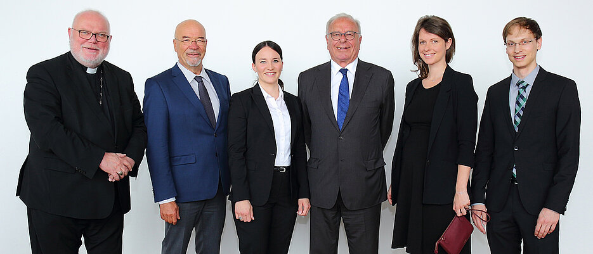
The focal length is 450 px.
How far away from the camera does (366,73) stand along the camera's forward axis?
2.90 metres

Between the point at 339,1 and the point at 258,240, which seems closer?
the point at 258,240

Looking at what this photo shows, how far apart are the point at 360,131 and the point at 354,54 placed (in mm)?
523

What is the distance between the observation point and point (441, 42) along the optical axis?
107 inches

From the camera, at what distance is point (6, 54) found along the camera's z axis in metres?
3.80

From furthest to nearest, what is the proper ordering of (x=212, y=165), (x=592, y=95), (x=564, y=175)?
1. (x=592, y=95)
2. (x=212, y=165)
3. (x=564, y=175)

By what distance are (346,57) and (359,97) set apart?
28 centimetres

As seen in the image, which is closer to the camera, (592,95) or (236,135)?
(236,135)

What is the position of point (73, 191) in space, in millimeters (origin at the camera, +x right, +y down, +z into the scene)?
(-1177, 341, 2367)

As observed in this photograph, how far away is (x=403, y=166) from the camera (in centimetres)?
282

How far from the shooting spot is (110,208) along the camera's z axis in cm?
245

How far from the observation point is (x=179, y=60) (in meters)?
2.89

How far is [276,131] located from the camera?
2.74 metres

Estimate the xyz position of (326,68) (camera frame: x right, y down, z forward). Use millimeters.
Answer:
(200, -384, 2955)

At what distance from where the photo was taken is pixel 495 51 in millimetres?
3836

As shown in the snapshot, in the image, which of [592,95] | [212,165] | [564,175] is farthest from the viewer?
[592,95]

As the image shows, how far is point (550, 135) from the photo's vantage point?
2414 mm

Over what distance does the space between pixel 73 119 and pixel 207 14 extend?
1.85 metres

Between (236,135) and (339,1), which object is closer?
(236,135)

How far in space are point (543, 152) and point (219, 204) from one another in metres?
1.92

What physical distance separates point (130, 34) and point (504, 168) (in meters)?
3.13

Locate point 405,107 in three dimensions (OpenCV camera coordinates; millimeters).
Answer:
(700, -122, 2883)

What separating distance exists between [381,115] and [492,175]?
76 centimetres
